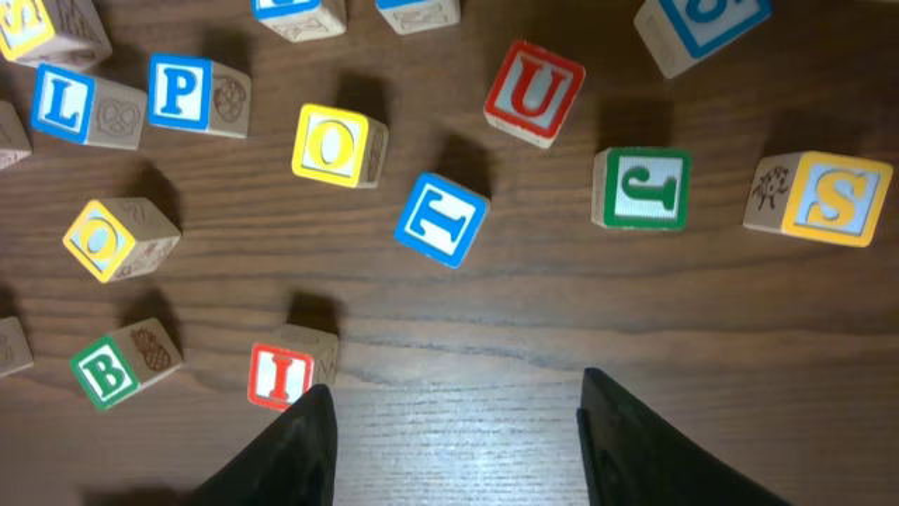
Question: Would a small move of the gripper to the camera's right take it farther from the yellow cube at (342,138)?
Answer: yes

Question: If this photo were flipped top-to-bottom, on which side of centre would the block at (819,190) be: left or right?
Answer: right

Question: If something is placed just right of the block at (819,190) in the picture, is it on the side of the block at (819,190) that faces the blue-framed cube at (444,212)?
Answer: no

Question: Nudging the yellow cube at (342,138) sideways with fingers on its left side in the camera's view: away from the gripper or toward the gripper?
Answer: toward the gripper

